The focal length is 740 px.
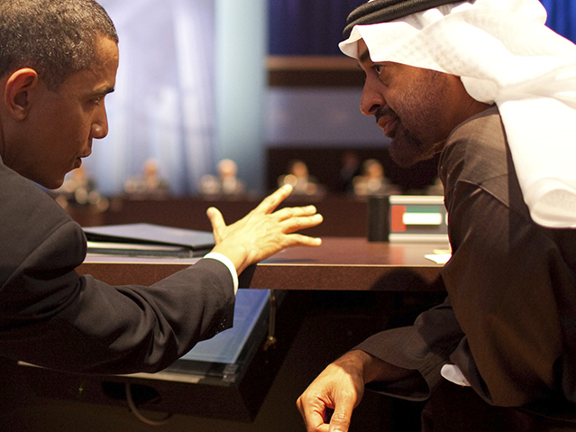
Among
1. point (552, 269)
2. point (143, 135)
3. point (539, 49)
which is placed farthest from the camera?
point (143, 135)

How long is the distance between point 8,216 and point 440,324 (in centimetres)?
73

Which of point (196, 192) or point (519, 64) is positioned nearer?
point (519, 64)

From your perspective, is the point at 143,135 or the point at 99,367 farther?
the point at 143,135

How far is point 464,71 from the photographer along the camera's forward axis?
1198mm

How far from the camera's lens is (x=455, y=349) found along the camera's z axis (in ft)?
3.73

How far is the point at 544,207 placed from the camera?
92 centimetres

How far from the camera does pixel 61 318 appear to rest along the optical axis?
0.90 meters

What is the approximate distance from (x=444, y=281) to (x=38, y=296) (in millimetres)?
575

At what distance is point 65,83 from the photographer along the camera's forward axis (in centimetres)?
108

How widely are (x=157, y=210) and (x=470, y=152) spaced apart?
4.53 meters

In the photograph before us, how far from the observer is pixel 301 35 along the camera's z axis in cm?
894

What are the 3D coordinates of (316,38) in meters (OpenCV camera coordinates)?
(0.35, -2.17, 8.99)

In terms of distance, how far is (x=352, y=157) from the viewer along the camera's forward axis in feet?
30.4

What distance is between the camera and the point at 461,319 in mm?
1055

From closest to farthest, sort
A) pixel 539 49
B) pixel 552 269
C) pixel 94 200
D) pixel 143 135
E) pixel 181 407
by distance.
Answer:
pixel 552 269, pixel 539 49, pixel 181 407, pixel 94 200, pixel 143 135

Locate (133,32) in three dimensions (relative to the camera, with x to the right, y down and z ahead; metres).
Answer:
(-1.79, -2.14, 8.34)

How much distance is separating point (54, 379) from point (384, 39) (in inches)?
38.0

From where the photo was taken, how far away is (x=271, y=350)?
1.61 m

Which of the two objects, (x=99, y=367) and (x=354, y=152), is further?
(x=354, y=152)

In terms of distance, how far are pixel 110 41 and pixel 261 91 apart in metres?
7.59

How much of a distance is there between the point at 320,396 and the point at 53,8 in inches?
28.5

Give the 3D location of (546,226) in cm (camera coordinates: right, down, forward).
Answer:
(30, 1, 92)
